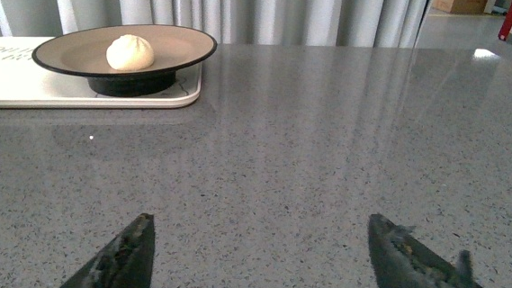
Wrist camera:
Identify the one nearer the gripper fingertips: the plate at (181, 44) or the bun. -> the bun
